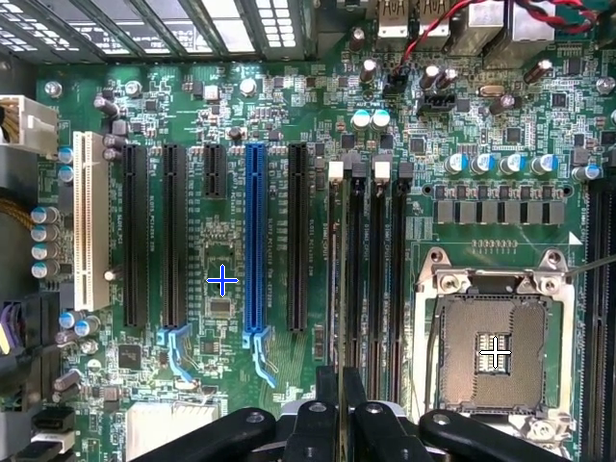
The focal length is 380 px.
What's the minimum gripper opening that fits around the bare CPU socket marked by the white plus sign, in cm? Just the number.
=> 4.9
